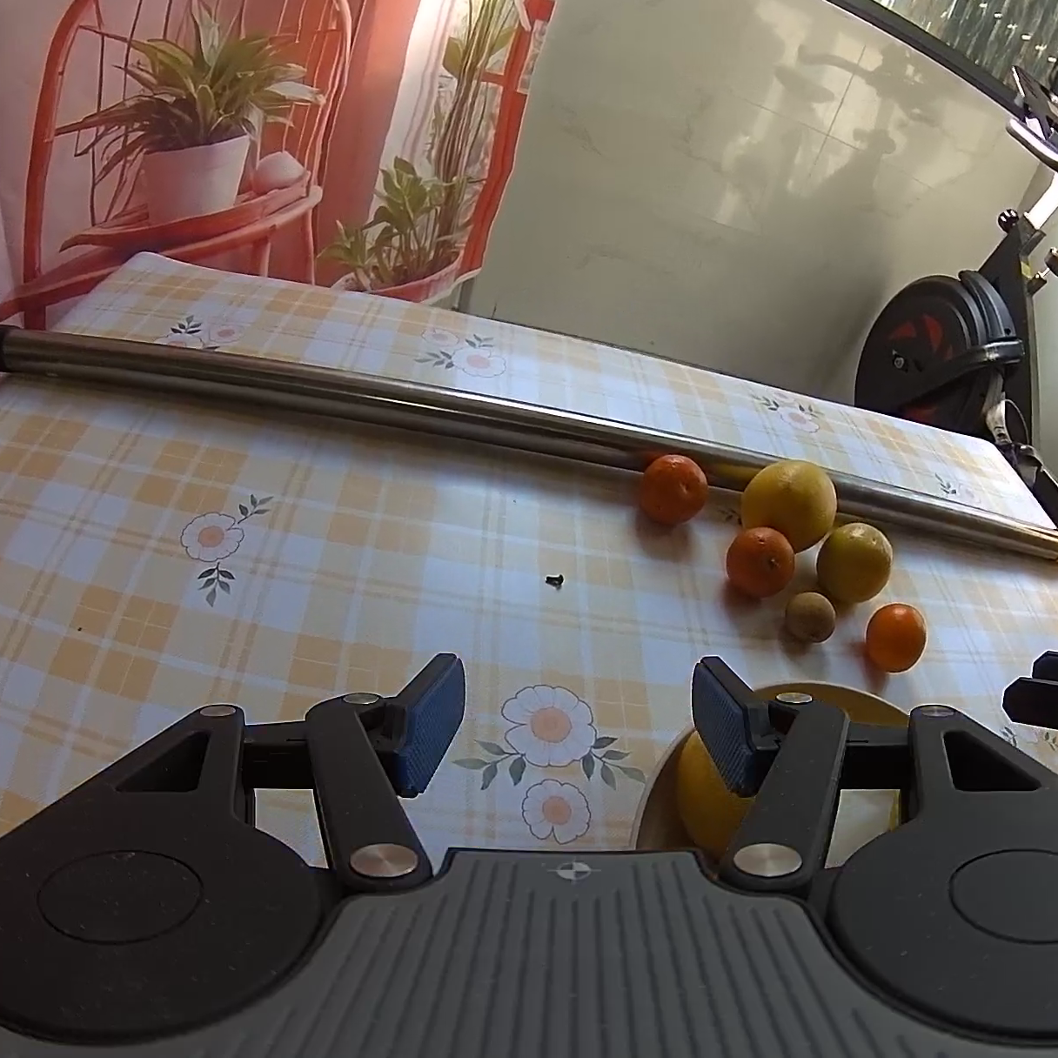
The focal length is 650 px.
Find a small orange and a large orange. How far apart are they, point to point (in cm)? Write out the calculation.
Small orange: at (899, 627), depth ≈ 32.3 cm
Large orange: at (672, 486), depth ≈ 35.5 cm
Gap across the image ≈ 14.7 cm
Depth gap = 35.5 − 32.3 = 3.2 cm
Straight-line distance = √(gap across the image² + depth gap²) = √(14.7² + 3.2²) = 15.0 cm
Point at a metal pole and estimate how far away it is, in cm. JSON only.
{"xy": [150, 368], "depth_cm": 31.6}
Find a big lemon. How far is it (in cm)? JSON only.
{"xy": [793, 498], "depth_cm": 34.9}
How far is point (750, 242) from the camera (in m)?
1.394
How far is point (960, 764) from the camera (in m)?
0.076
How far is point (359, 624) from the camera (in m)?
0.267
